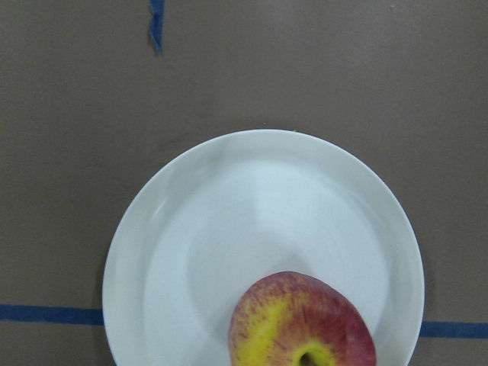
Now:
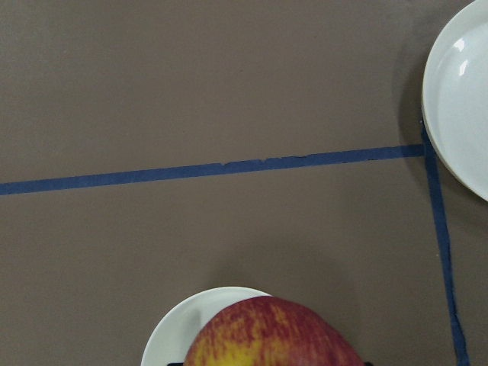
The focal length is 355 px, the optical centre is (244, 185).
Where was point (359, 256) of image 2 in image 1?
out of view
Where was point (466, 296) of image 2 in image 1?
out of view
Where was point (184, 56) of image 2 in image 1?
out of view
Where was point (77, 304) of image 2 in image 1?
out of view
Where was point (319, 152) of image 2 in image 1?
out of view
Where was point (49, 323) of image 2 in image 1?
out of view
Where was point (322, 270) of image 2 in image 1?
out of view
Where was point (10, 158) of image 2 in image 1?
out of view
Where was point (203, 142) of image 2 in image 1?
out of view
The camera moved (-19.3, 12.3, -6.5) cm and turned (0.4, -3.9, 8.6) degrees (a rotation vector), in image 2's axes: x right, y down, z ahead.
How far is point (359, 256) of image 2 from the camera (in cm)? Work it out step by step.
Same point in image 1: out of view, so can't triangulate
Depth ≈ 27.7 cm
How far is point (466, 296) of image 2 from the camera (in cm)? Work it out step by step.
Same point in image 1: out of view, so can't triangulate
Depth ≈ 27.3 cm
